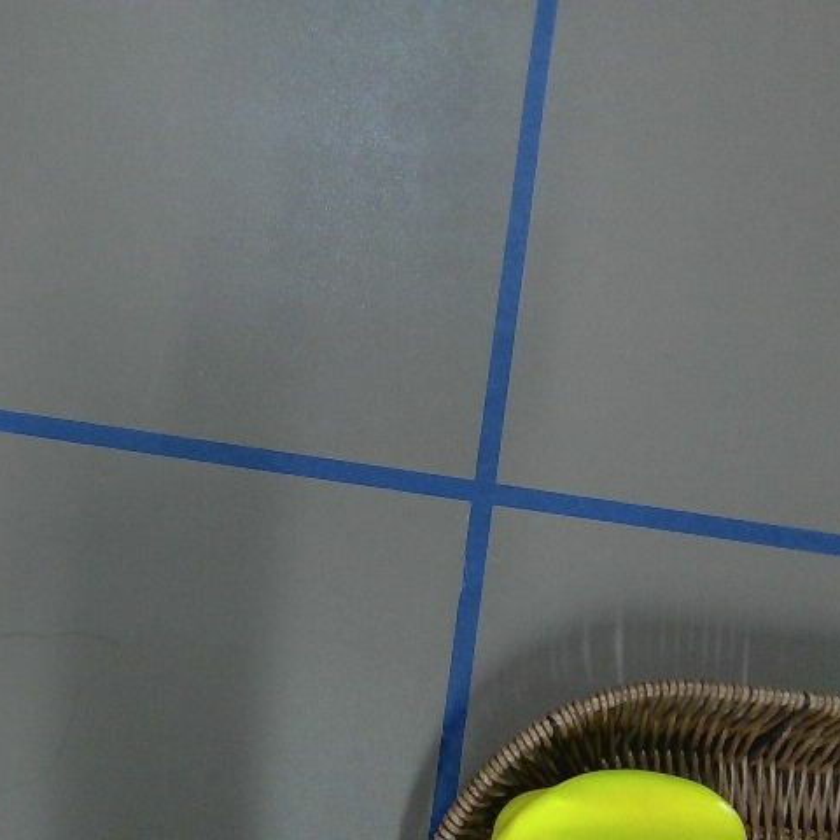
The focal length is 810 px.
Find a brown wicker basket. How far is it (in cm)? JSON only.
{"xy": [791, 756], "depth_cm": 35.0}
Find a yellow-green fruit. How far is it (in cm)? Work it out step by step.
Pixel: (604, 804)
Endpoints: (506, 805), (730, 805)
Size in pixels = 730 - 506 = 224 px
Actual size ≈ 8.8 cm
Distance from the camera = focal length × actual size / size in pixels = 810 × 8.8 / 224 = 31.8 cm
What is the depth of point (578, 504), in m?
0.377
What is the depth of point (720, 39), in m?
0.404
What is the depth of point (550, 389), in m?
0.382
